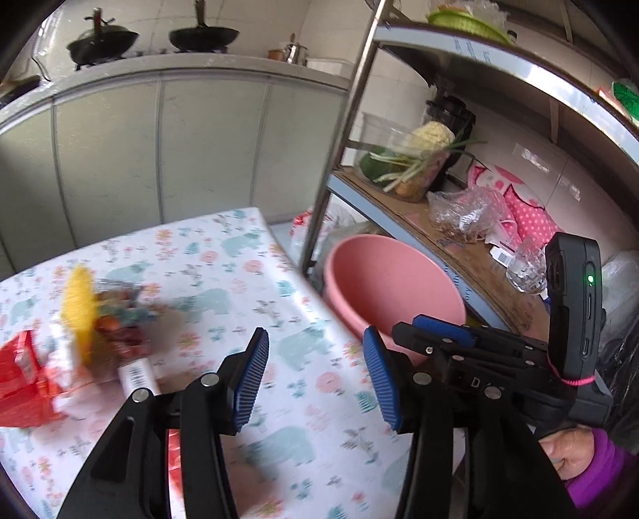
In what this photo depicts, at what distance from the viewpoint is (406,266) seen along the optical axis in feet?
1.417

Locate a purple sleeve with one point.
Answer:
(599, 467)

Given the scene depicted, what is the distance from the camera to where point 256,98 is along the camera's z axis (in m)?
0.716

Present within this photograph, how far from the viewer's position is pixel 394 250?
1.392 ft

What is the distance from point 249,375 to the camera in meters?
0.084

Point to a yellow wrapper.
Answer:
[80,308]

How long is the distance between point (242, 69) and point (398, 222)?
741mm

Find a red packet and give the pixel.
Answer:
(24, 379)

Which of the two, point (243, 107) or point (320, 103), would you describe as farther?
point (320, 103)

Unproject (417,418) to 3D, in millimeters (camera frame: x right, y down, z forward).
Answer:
(30, 44, 60)

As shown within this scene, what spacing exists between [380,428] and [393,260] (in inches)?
12.18

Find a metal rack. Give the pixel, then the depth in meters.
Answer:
(340, 132), 0.504 meters

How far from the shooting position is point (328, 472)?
0.489 ft

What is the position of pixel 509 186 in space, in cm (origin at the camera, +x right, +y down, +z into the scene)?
(50.8, -22.6, 47.8)

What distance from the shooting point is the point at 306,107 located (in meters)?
0.856

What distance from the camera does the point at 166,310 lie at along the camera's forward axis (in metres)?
0.224

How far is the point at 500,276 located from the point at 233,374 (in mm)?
486

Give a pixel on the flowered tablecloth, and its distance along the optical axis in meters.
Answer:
[288,304], 0.276 meters

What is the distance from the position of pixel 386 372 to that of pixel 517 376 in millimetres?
82

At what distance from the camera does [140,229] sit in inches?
30.53

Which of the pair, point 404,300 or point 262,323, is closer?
point 262,323

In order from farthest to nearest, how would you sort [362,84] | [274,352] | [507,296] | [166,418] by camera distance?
[362,84] → [507,296] → [274,352] → [166,418]
